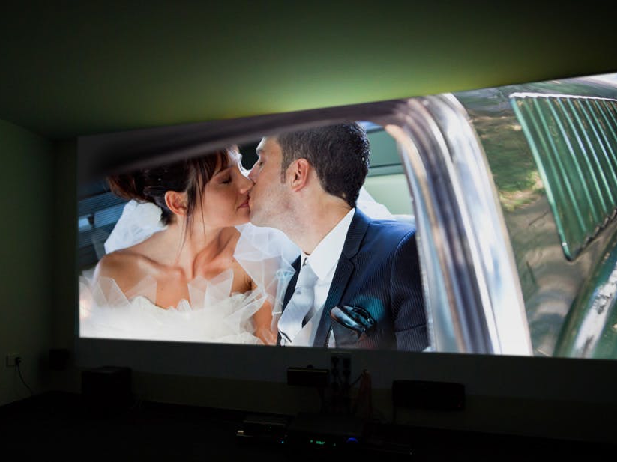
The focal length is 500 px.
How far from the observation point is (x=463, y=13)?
278 cm

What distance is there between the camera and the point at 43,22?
2585 mm

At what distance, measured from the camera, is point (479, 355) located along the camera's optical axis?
3.68 meters

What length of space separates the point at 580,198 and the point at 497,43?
1242 millimetres

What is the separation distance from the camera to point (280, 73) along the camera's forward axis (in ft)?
11.2

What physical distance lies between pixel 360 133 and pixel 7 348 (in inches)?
139

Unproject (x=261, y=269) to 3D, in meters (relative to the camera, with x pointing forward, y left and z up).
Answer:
(4.06, 0.39, -0.32)

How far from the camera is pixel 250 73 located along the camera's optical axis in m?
3.38

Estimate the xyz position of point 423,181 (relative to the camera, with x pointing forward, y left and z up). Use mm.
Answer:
(3842, -846, 369)

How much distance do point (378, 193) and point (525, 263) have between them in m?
1.11

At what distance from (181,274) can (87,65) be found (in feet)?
6.14

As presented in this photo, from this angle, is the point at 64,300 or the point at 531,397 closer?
the point at 531,397

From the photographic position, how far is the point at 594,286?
11.6 feet

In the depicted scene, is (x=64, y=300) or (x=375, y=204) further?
(x=64, y=300)

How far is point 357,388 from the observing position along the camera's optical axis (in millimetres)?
3820

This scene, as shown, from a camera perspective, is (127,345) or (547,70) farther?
(127,345)

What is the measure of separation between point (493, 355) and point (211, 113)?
2.86 metres

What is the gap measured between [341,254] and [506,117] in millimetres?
1531

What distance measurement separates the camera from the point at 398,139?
393cm

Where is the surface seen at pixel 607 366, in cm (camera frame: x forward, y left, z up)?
(351, -193, -89)

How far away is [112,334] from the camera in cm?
438
